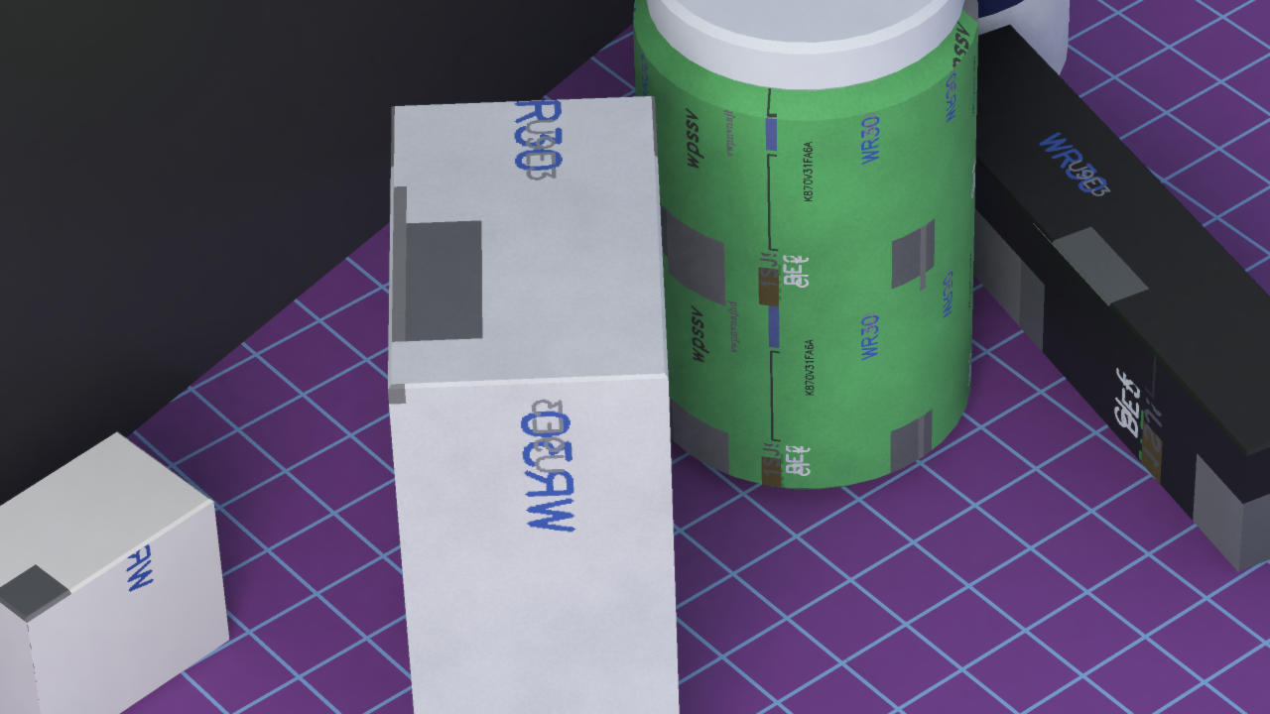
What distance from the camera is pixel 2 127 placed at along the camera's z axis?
126.8 cm

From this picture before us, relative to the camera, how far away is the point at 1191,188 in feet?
4.701

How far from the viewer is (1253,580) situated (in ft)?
4.313

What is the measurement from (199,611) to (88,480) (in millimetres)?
44

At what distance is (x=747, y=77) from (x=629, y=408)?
132mm

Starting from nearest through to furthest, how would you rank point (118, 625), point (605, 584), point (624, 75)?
point (605, 584), point (118, 625), point (624, 75)

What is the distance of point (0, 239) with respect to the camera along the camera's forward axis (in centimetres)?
128.6

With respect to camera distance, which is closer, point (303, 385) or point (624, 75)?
point (303, 385)

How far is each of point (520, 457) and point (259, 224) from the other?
0.237 meters

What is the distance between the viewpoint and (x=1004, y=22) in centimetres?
143.4

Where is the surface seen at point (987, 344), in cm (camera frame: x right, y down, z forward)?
(9.6, -0.3, 138.6)

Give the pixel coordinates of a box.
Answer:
(1124, 295)

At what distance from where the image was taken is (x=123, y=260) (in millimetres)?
1334

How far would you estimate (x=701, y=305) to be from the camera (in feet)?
4.291

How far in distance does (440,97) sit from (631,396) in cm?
29.3

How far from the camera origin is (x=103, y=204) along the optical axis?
1.317m

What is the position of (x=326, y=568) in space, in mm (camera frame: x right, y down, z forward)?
(-80, 55, 1328)

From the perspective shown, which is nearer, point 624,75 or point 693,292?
point 693,292
